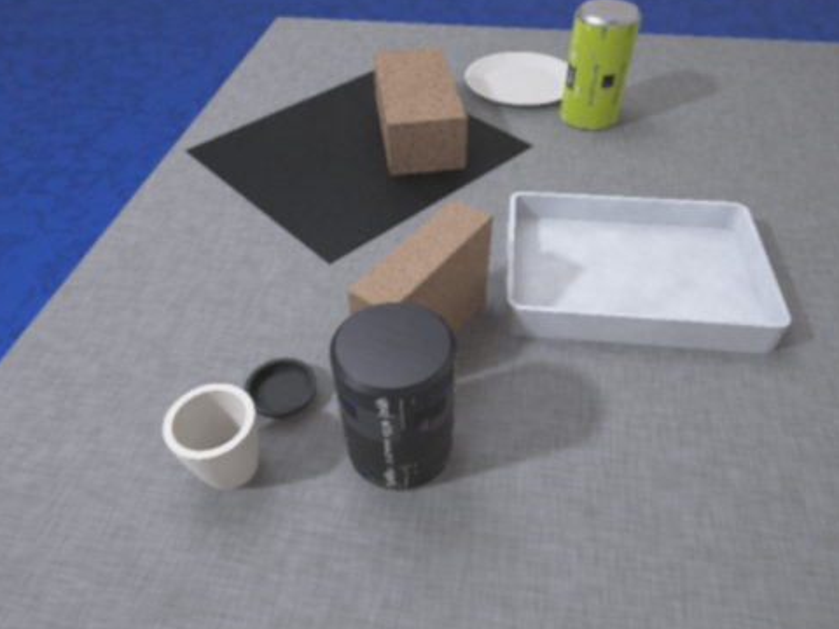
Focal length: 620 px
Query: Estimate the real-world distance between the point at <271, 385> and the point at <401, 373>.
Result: 6.6 inches.
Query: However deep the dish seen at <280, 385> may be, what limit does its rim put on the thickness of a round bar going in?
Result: 1.8 inches.
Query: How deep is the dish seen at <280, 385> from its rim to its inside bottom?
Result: 0.4 inches.
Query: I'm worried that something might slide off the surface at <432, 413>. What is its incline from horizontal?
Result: 90 degrees.
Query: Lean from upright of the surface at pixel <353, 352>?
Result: 90 degrees.
